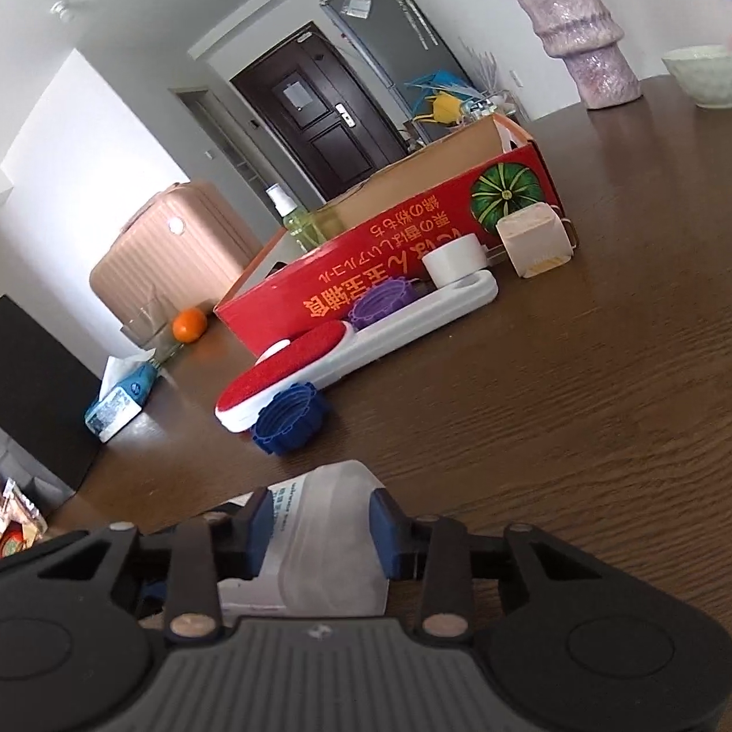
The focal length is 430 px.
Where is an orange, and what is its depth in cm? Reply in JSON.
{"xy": [190, 324], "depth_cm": 71.2}
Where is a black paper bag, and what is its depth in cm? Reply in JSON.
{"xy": [6, 380], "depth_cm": 54.1}
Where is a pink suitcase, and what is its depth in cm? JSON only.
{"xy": [173, 248], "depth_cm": 69.7}
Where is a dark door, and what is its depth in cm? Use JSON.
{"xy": [320, 127], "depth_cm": 410.7}
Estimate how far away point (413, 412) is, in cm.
23.5
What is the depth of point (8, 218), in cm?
287.7
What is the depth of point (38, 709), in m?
0.03
